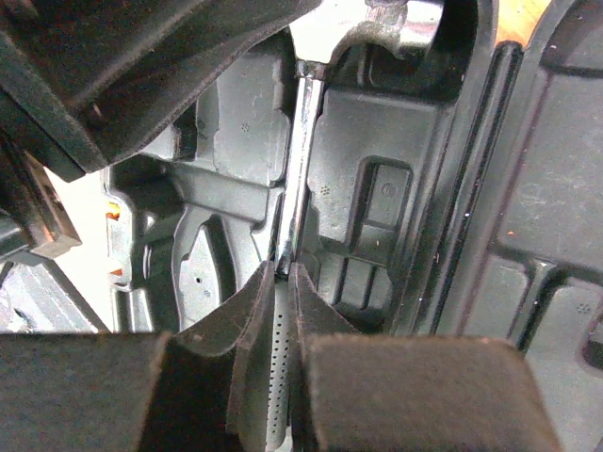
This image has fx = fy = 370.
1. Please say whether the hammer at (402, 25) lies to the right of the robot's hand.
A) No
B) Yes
B)
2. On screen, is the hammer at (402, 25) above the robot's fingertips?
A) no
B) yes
B)
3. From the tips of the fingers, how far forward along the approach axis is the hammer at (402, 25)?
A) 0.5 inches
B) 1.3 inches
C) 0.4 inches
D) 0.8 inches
B)
